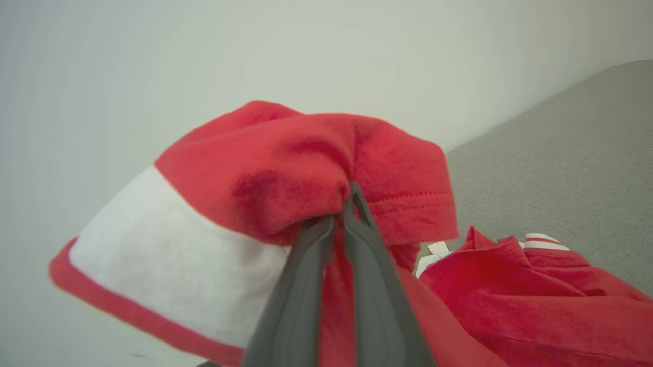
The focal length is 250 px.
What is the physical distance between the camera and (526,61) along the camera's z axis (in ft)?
1.911

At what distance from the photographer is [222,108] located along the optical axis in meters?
0.459

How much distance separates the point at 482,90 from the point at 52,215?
0.958 meters

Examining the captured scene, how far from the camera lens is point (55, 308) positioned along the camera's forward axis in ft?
1.482

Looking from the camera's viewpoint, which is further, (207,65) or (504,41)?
(504,41)

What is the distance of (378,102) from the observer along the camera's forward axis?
0.535 meters

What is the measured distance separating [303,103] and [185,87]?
21.1cm

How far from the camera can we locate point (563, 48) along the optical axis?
23.32 inches

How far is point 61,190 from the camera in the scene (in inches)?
17.49

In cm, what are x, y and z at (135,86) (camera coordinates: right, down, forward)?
(-32.1, -15.9, 40.5)

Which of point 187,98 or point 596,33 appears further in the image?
point 596,33

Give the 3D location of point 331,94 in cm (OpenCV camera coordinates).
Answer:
(0.9, -17.6, 50.1)

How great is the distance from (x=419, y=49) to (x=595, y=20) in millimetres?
515

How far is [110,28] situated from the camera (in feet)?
1.176

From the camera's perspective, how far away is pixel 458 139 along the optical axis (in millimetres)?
490

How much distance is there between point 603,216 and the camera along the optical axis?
287mm

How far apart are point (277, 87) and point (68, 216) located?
1.600 feet

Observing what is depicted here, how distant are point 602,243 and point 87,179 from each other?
0.786 metres

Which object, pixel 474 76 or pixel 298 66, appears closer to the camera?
pixel 298 66

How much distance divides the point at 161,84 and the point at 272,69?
19.0cm

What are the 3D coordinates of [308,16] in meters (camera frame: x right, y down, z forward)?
(-0.033, -0.288, 0.427)
